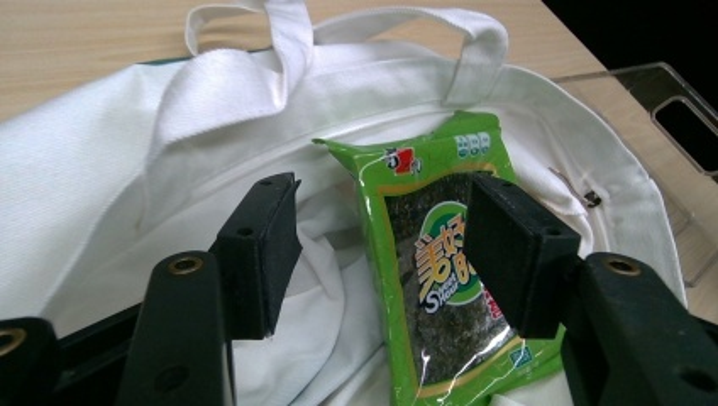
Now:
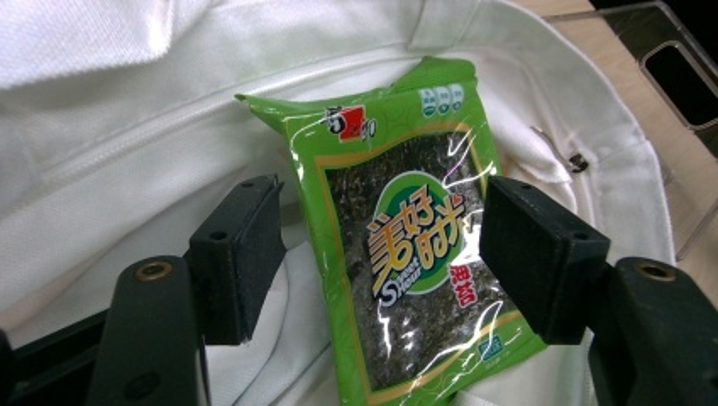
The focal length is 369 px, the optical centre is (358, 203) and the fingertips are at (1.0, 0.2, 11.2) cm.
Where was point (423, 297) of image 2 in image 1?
[460, 307]
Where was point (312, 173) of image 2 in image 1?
[375, 198]
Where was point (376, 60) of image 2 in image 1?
[417, 113]
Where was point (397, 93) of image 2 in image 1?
[437, 139]
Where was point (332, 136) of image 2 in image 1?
[389, 170]
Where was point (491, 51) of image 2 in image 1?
[512, 106]
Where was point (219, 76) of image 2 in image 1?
[302, 125]
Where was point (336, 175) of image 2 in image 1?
[391, 201]
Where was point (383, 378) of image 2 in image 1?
[428, 375]
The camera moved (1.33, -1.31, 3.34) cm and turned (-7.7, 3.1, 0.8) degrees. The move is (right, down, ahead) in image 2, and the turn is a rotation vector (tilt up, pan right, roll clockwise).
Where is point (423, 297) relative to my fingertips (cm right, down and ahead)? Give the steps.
Same point in image 1: (460, 307)
Lens distortion: small
With the camera's turn undone = (460, 307) rotated by (7.7, -3.1, -0.8) degrees = (437, 253)
Shift in y = 253 − 297 = -44 px
Pixels from centre = 253 − 203 = 50 px
Depth = (focal length × move down − pixels from centre × move ahead) / shift = (369 × (-1.31) − 50 × 3.34) / (-44) = (-483.39 − 167) / (-44) = -650.39 / (-44) = 14.8 cm
Right of the camera = (x − centre x) × depth / focal length = (423 − 358) × 14.8 / 369 = 2.6 cm
Down from the camera = (y − centre y) × depth / focal length = (297 − 203) × 14.8 / 369 = 3.8 cm
Offset = (right, down, depth) − fingertips = (2.6, 3.8, 14.8) − (1.0, 0.2, 11.2) = (1.6, 3.6, 3.6) cm
Between the fingers? no
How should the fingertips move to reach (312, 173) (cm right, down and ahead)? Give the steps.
Same point in image 1: (375, 198)
Lens distortion: small
With the camera's turn undone = (375, 198) rotated by (7.7, -3.1, -0.8) degrees = (355, 148)
Shift in x = 355 − 312 = 43 px
Pixels from centre = 355 − 358 = -3 px
Depth = (focal length × move right − pixels from centre × move ahead) / shift = (369 × 1.33 − (-3) × 3.34) / 43 = (490.77 − (-10.02)) / 43 = 500.79 / 43 = 11.6 cm
Right of the camera = (x − centre x) × depth / focal length = (312 − 358) × 11.6 / 369 = -1.4 cm
Down from the camera = (y − centre y) × depth / focal length = (173 − 203) × 11.6 / 369 = -0.9 cm
Offset = (right, down, depth) − fingertips = (-1.4, -0.9, 11.6) − (1.0, 0.2, 11.2) = (-2.4, -1.1, 0.4) cm
Between the fingers? maybe
